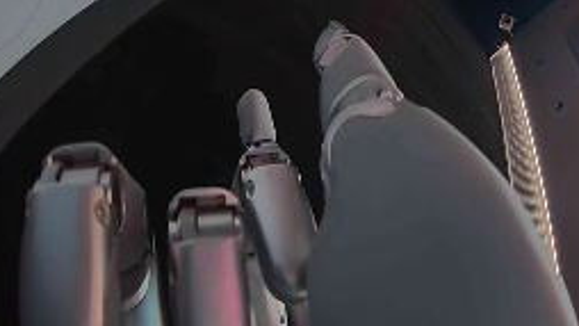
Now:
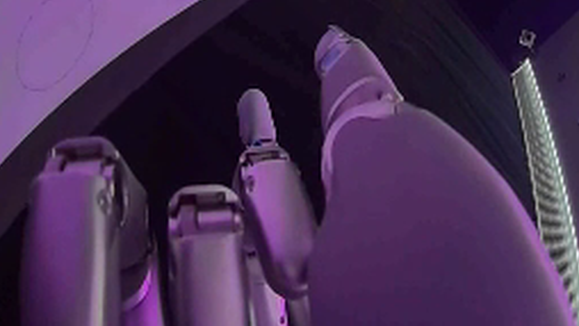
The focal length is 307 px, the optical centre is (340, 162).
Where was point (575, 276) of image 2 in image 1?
[549, 258]
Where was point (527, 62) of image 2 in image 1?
[506, 46]
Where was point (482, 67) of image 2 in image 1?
[460, 48]
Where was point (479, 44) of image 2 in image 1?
[458, 25]
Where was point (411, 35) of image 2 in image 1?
[389, 13]
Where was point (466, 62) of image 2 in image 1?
[444, 43]
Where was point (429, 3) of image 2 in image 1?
out of view
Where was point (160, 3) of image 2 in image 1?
out of view
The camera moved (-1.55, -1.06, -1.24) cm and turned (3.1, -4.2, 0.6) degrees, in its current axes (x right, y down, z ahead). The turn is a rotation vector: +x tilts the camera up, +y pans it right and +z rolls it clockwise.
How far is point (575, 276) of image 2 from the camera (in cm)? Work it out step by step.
Same point in image 1: (549, 258)
Lens distortion: too large to triangulate
Depth ≈ 125.3 cm
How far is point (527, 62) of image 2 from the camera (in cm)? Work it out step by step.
Same point in image 1: (506, 46)
Lens distortion: too large to triangulate
Depth ≈ 236.5 cm
